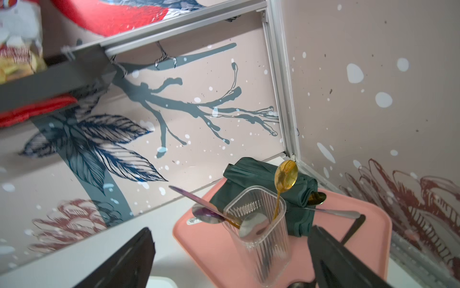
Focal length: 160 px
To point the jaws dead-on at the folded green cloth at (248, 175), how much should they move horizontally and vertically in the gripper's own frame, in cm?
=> Move 5.1 cm to the right and 19.9 cm down.
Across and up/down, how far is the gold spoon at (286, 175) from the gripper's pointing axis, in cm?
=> Aligning the claw with the gold spoon at (286, 175) in the tool frame takes 8.7 cm to the right and 6.8 cm down.
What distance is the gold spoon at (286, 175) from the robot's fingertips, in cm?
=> The gap is 18.1 cm.
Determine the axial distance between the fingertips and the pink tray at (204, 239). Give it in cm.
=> 17.0 cm forward.
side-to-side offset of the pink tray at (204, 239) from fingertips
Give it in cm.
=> Roughly 6.0 cm to the left.
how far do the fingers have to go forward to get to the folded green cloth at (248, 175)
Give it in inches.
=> That'd be 12.5 in.
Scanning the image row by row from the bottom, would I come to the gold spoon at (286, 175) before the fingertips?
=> No.
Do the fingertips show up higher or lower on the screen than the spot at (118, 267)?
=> In the photo, the fingertips appear higher than the spot at (118, 267).
